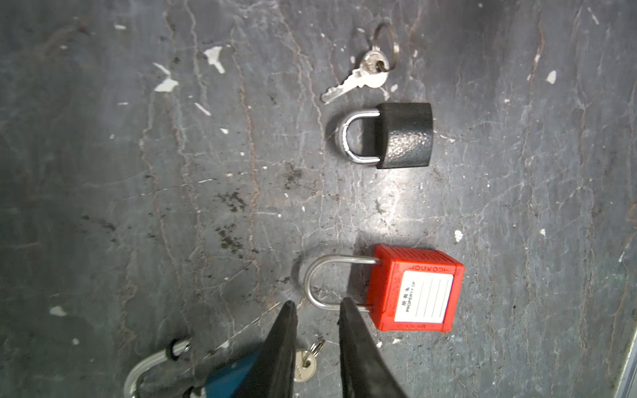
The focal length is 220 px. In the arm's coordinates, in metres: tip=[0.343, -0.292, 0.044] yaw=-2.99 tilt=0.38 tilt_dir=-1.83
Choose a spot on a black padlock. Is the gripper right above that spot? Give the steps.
Black padlock: at (405, 134)
Spot straight below the gripper: (307, 279)
Offset right in the picture ≈ 0.050 m
Offset up in the picture ≈ 0.074 m
Picture right, in the arm's axes = (cos(yaw), sin(yaw)) = (cos(-2.99), sin(-2.99)) = (-0.989, -0.151)
Picture up, in the arm's axes = (-sin(yaw), cos(yaw)) = (0.151, -0.989)
Move = offset right × picture right + offset up × picture up = 0.050 × (-0.989, -0.151) + 0.074 × (0.151, -0.989) = (-0.038, -0.081) m
Target = tip + move = (0.343, -0.292) + (-0.038, -0.081) = (0.305, -0.373) m
Distance to move = √((-0.038)² + (-0.081)²) = 0.089 m
Lined up (within 0.02 m)? 0.089 ≥ 0.02, so no
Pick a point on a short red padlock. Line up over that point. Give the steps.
Short red padlock: at (416, 277)
Spot straight below the gripper: (307, 279)
Offset right in the picture ≈ 0.057 m
Offset up in the picture ≈ 0.004 m
Picture right, in the arm's axes = (cos(yaw), sin(yaw)) = (cos(-2.99), sin(-2.99)) = (-0.989, -0.151)
Picture up, in the arm's axes = (-sin(yaw), cos(yaw)) = (0.151, -0.989)
Move = offset right × picture right + offset up × picture up = 0.057 × (-0.989, -0.151) + 0.004 × (0.151, -0.989) = (-0.056, -0.013) m
Target = tip + move = (0.343, -0.292) + (-0.056, -0.013) = (0.287, -0.305) m
Distance to move = √((-0.056)² + (-0.013)²) = 0.057 m
Lined up already (within 0.02 m)? 0.057 ≥ 0.02, so no
